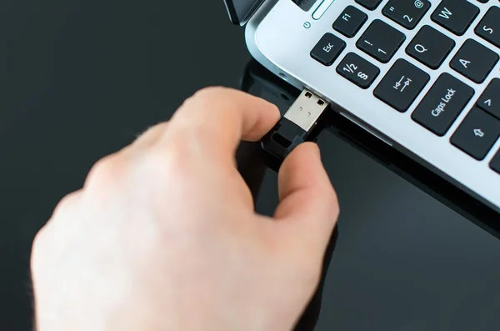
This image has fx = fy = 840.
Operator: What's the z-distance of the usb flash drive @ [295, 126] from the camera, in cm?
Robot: 32.6 cm
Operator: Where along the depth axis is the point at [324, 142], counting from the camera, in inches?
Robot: 13.4 in
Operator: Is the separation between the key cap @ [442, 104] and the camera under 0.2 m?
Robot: No
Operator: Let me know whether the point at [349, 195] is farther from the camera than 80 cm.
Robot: No
